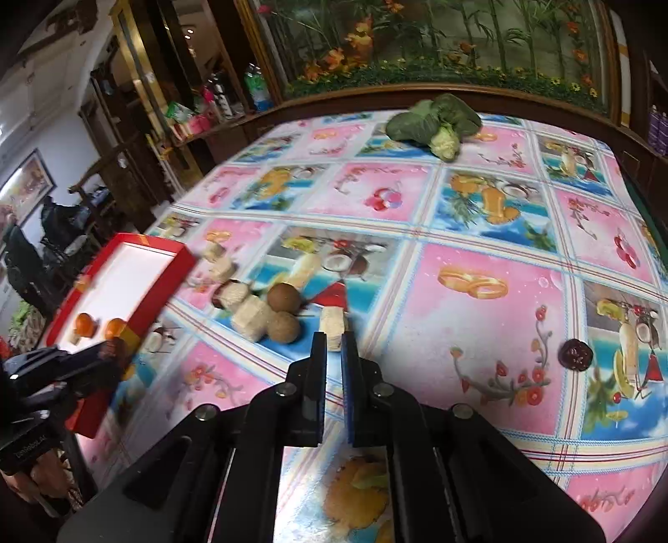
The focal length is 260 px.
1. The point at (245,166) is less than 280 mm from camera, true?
no
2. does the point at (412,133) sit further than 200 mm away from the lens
yes
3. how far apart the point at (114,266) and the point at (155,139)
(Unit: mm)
2199
